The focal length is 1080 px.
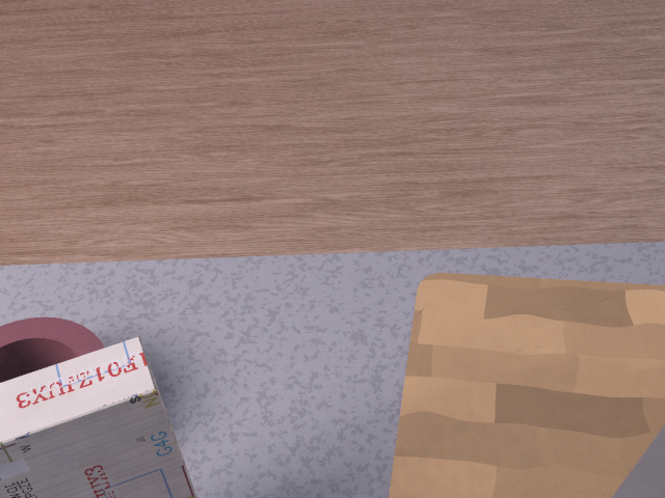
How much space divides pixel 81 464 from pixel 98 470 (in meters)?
0.011

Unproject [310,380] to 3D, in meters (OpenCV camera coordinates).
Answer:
(-0.015, 0.087, 0.717)

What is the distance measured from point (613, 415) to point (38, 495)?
0.352m

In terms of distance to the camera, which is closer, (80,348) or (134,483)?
(134,483)

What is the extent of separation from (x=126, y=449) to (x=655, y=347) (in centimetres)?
36.2

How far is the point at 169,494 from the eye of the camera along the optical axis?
569 mm

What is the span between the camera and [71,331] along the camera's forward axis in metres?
0.701

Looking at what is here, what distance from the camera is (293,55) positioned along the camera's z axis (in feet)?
7.341

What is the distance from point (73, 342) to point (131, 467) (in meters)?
0.174

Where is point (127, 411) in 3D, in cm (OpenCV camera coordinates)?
(-9.7, 7.7, 51.1)

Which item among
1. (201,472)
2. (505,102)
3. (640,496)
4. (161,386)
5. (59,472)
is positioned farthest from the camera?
(505,102)

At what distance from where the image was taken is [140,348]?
52.6 centimetres

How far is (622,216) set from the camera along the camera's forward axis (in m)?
1.839

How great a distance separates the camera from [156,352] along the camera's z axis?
74.5 cm

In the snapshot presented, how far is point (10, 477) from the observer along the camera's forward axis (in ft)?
1.686

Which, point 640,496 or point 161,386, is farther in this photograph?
point 161,386

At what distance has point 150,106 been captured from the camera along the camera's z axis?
2165 mm

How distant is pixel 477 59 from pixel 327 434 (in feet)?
5.233

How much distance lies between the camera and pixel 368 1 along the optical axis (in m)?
2.347

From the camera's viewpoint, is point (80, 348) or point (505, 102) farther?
point (505, 102)

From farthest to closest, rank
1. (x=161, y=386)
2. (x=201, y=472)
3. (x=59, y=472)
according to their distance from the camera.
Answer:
1. (x=161, y=386)
2. (x=201, y=472)
3. (x=59, y=472)

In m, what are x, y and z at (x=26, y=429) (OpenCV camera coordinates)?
(-0.142, 0.083, 0.499)

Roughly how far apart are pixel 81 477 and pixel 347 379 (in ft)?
0.745
